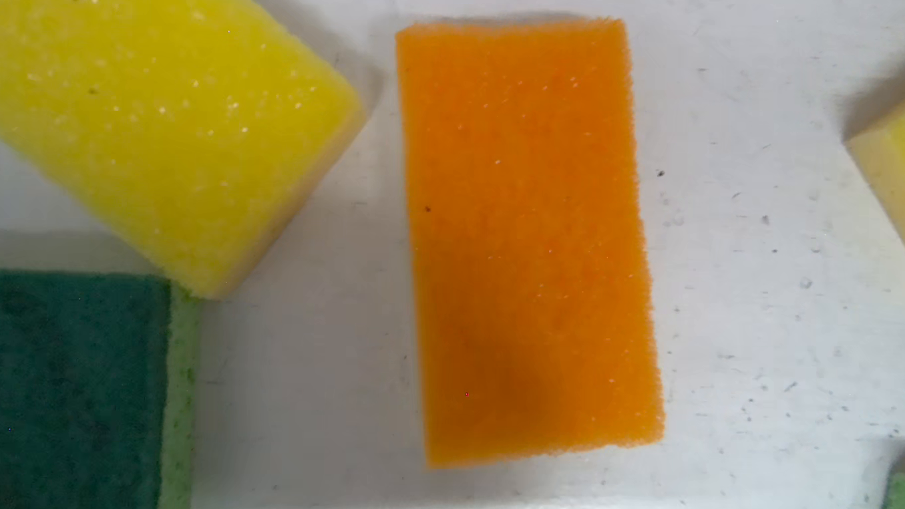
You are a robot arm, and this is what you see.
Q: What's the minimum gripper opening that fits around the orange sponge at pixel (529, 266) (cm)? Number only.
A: 6.6
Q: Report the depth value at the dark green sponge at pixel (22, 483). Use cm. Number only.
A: 11.3
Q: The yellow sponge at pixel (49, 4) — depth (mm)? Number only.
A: 116
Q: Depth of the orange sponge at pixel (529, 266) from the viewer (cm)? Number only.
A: 13.0
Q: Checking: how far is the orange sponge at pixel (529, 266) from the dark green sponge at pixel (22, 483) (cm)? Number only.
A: 14.0
